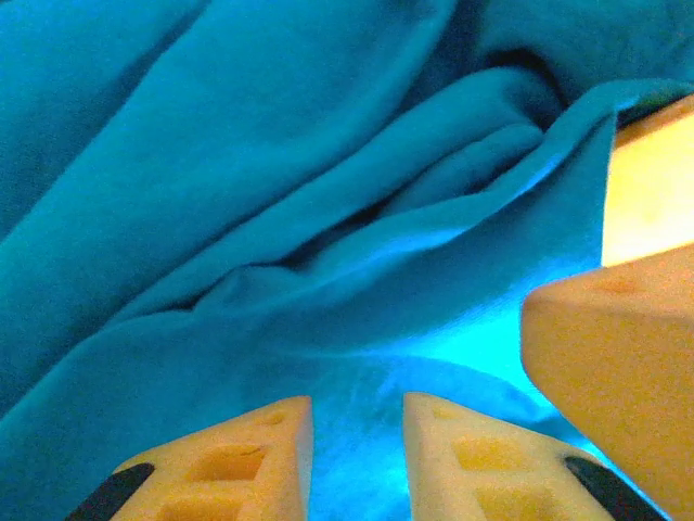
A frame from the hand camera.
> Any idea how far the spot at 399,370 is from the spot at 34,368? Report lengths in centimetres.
8.2
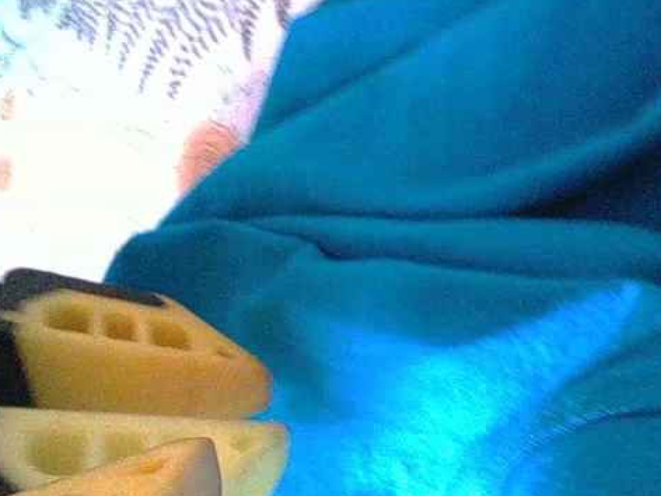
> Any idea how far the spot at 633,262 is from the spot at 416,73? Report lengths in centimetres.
7.5
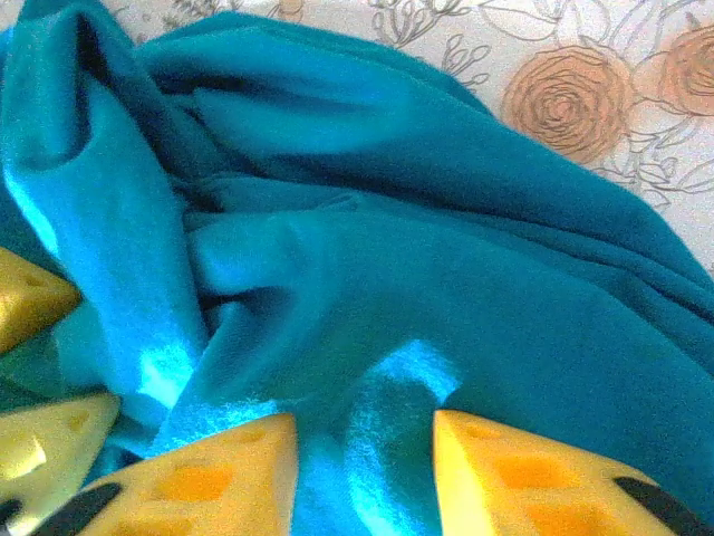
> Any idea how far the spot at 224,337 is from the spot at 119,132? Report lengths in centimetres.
6.6
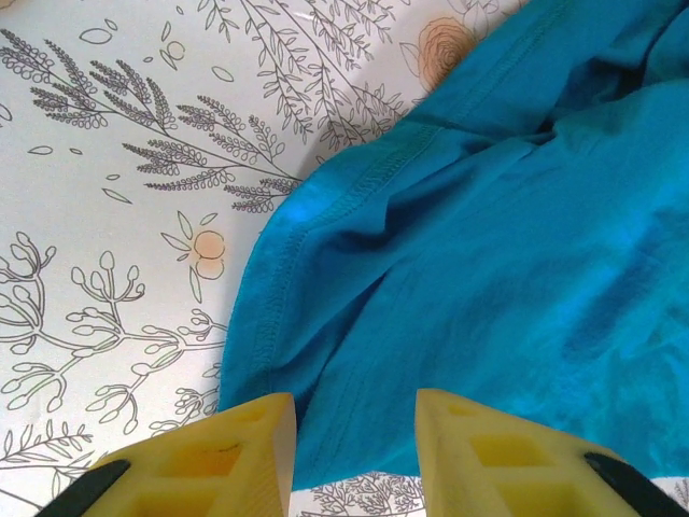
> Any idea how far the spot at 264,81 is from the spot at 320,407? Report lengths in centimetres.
12.4
